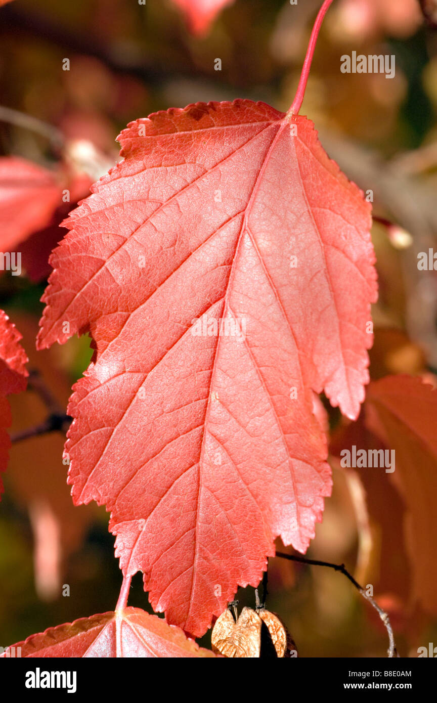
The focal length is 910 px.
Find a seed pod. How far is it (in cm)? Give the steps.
Location: (252, 635)
Edges: (212, 630), (292, 640)
Size in pixels = sqrt((292 - 212)**2 + (640 - 630)**2) = 81 px
Physical size ~ 1.1 cm
Distance = focal length * physical size / size in pixels = 910 * 1.1 / 81 = 12.4 cm
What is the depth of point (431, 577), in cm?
16.4
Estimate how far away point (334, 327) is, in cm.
12.1
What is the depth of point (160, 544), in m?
0.118
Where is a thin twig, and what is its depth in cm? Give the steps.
Location: (357, 587)
Edges: (277, 552), (397, 652)
Size in pixels = sqrt((397 - 277)**2 + (652 - 552)**2) = 156 px
Physical size ~ 2.2 cm
Distance = focal length * physical size / size in pixels = 910 * 2.2 / 156 = 12.8 cm
